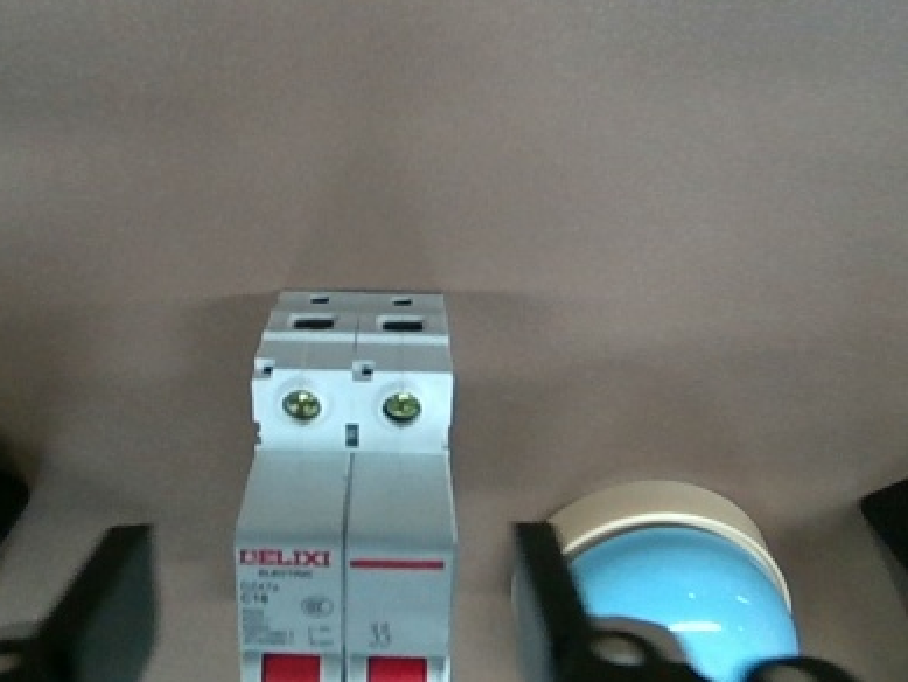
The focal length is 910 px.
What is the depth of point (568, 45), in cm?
18.2
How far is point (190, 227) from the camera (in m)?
0.197
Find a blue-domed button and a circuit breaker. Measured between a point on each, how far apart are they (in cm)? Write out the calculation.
Blue-domed button: at (666, 578), depth ≈ 18.9 cm
Circuit breaker: at (346, 554), depth ≈ 14.5 cm
Difference in the image plane ≈ 6.8 cm
Depth difference = 18.9 - 14.5 = 4.4 cm
Distance = sqrt(difference in the image plane^2 + depth difference^2) = sqrt(6.8^2 + 4.4^2) = 8.1 cm
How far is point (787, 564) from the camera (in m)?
0.220
